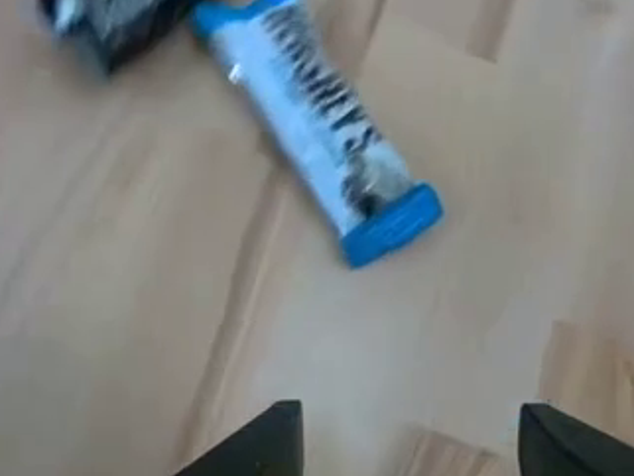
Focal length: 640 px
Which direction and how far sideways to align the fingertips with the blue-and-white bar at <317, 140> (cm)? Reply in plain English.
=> It comes to 2.1 centimetres to the left.
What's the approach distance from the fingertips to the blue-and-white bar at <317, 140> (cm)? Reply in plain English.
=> Roughly 9.5 centimetres ahead of the tips.
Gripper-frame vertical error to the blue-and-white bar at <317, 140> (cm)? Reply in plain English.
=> Target offset 4.1 centimetres up.
